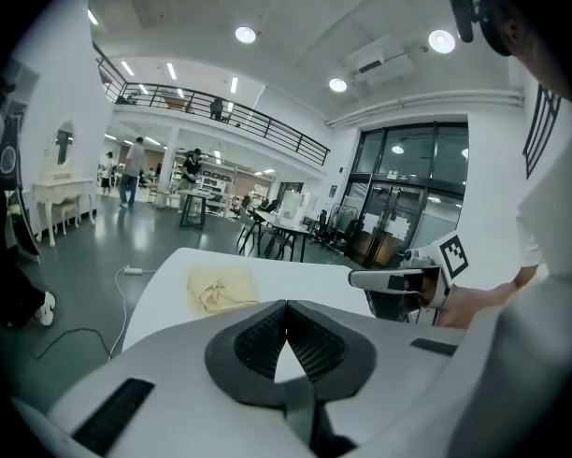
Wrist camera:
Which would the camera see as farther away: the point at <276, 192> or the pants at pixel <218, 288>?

point at <276, 192>

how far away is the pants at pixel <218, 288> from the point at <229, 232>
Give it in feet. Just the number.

10.3

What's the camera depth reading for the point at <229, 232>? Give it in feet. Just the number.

10.8

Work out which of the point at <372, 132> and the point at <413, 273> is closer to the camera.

point at <413, 273>

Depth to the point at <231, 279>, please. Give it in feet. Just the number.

1.5

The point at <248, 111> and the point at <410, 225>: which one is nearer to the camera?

point at <410, 225>

